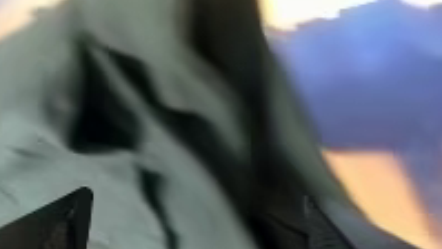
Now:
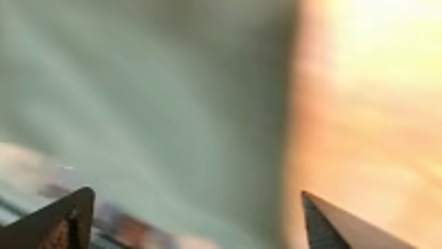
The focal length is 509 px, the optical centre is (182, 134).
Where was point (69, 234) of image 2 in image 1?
on the gripper
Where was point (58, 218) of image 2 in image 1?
on the gripper
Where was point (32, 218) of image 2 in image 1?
on the gripper
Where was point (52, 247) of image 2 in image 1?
on the gripper
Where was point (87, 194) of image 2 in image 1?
on the gripper
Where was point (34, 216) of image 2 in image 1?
on the gripper
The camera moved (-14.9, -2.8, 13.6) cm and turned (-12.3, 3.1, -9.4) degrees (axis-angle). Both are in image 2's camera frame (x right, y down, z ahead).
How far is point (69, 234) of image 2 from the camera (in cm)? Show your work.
In image 1: it moves with the camera, so can't triangulate
Estimated depth ≈ 14.2 cm
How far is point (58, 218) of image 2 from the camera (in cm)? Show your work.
In image 1: it moves with the camera, so can't triangulate
Estimated depth ≈ 13.6 cm
